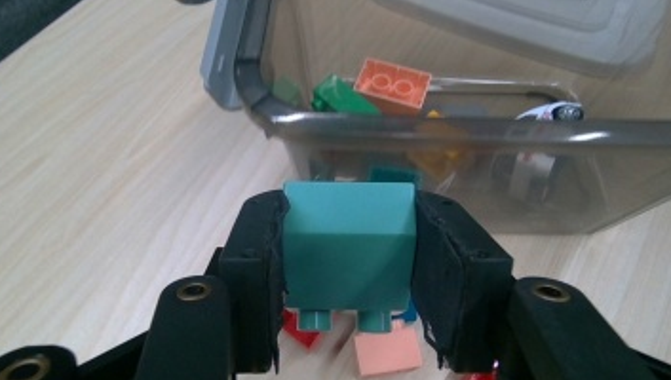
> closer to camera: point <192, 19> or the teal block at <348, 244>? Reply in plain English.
Should be the teal block at <348, 244>.
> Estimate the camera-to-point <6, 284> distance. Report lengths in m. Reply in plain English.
The camera is 0.252m from point <6, 284>.
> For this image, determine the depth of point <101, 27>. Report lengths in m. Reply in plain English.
Close to 0.365m.
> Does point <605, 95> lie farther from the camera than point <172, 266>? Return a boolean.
true
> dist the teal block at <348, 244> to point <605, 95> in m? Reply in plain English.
That's roughly 0.305m.
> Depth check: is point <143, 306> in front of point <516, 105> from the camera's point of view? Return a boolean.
true
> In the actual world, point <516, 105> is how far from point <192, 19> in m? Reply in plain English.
0.280m
